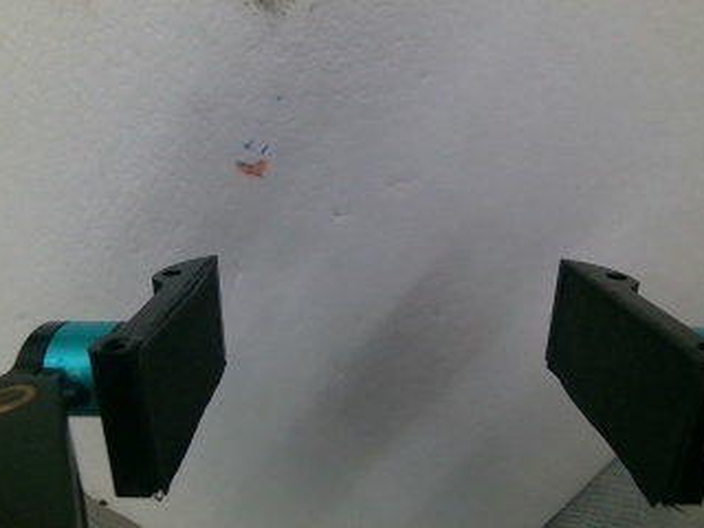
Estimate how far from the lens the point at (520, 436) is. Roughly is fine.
~16 cm.
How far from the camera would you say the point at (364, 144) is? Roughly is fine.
~14 cm.
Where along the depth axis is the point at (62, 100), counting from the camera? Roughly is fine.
~15 cm.
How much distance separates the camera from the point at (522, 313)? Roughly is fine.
~15 cm.
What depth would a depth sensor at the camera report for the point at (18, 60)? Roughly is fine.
~14 cm.
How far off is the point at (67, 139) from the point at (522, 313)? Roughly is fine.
~15 cm.
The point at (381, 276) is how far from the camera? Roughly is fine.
~15 cm.
